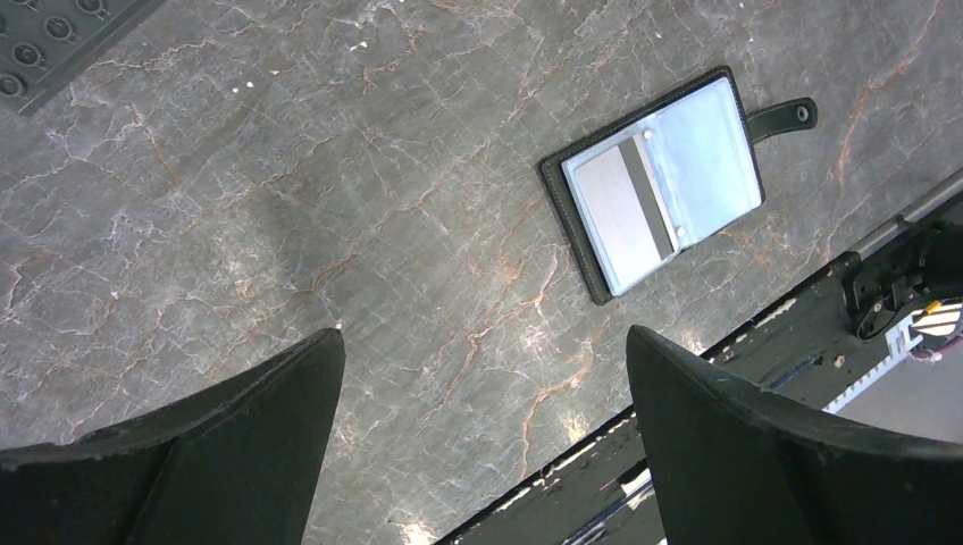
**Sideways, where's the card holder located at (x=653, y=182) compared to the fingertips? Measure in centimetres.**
right by 11.0

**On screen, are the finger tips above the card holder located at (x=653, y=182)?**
no

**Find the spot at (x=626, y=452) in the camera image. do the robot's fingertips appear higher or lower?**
higher

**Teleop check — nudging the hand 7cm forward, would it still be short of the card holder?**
yes

